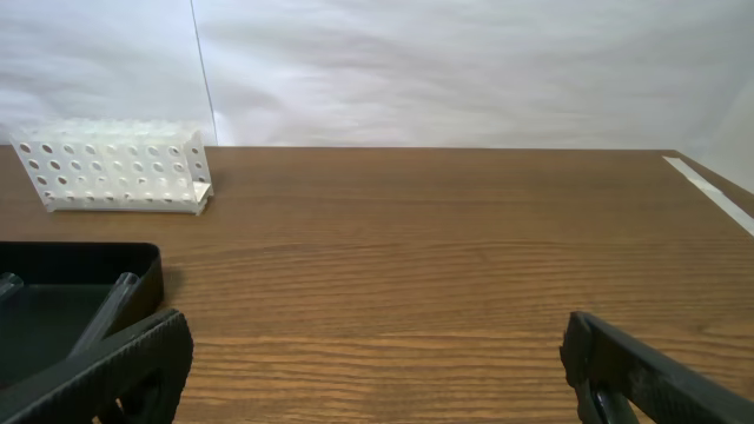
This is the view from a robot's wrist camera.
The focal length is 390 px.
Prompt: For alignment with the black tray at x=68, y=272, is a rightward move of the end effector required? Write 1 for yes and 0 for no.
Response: 0

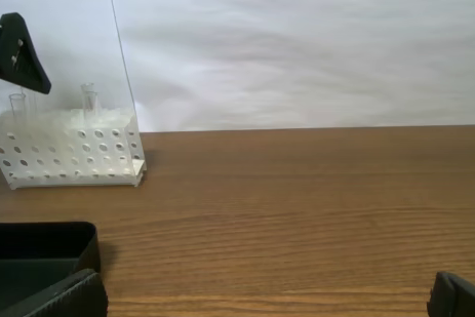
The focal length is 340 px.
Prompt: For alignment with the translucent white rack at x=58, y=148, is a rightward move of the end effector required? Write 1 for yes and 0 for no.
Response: 0

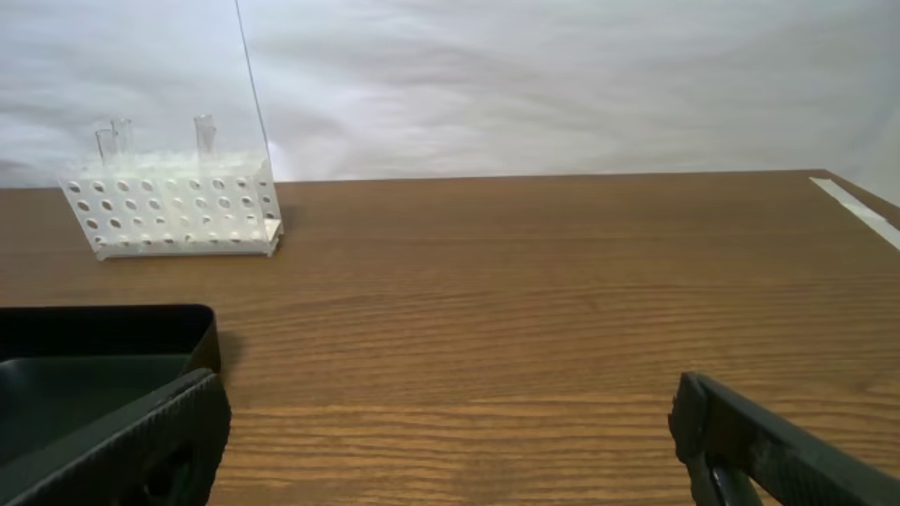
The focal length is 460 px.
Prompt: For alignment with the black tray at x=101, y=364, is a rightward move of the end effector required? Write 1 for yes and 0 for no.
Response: 0

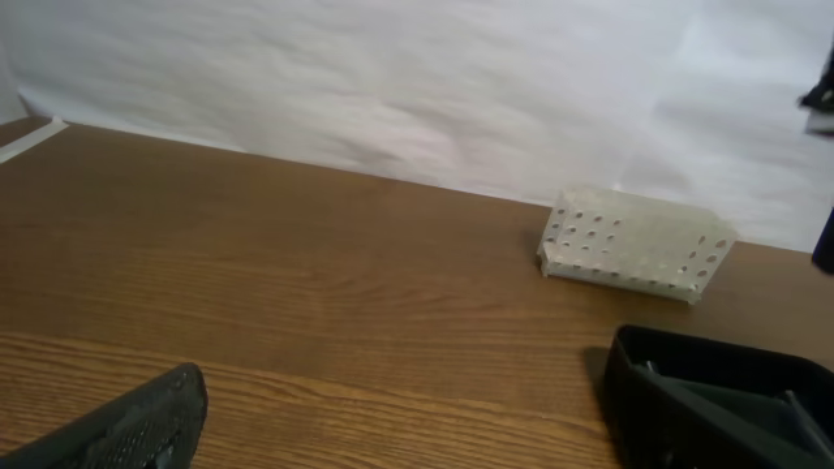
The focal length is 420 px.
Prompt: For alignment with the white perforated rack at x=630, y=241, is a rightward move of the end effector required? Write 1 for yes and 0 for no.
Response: 1

